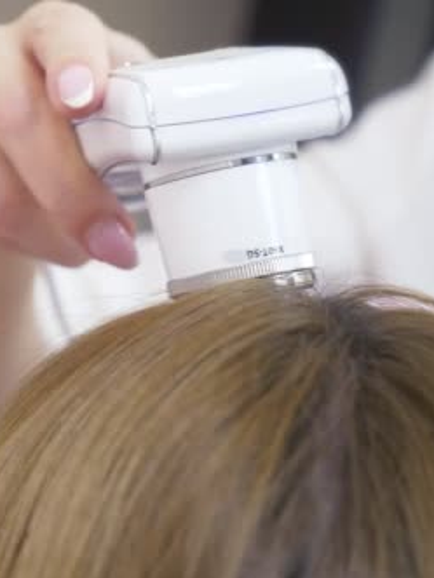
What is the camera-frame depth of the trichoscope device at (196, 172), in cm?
67.4
